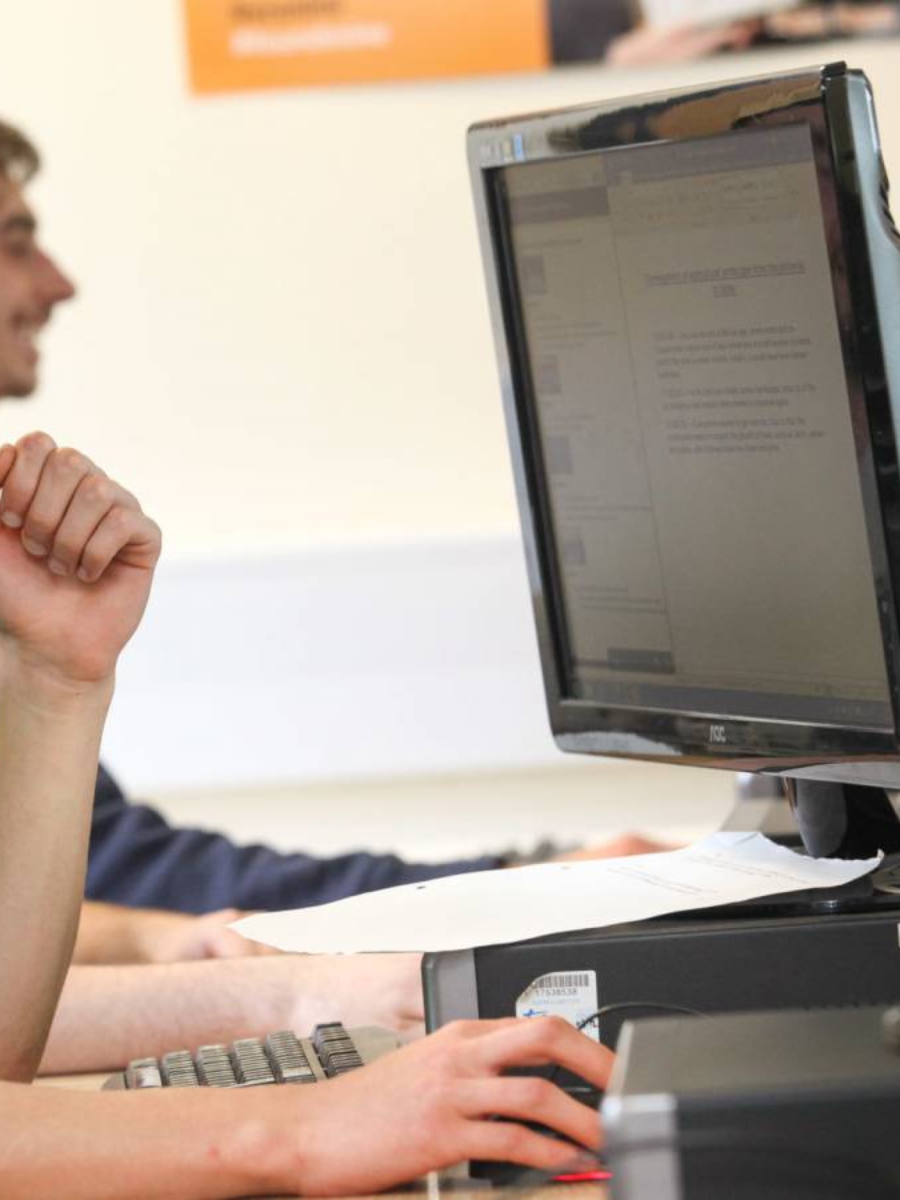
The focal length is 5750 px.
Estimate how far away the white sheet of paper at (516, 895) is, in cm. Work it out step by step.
Endpoints: (282, 952), (880, 858)
True size ≈ 27.7 cm
Size in the image = √((880 - 282)² + (952 - 858)²) = 605 px
Distance from the camera = focal length × true size / size in the image = 5750 × 27.7 / 605 = 263.3 cm
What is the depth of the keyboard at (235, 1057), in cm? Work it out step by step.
Endpoints: (109, 1089), (403, 1038)
True size ≈ 13.8 cm
Size in the image = √((403 - 109)² + (1089 - 1038)²) = 298 px
Distance from the camera = focal length × true size / size in the image = 5750 × 13.8 / 298 = 266.3 cm
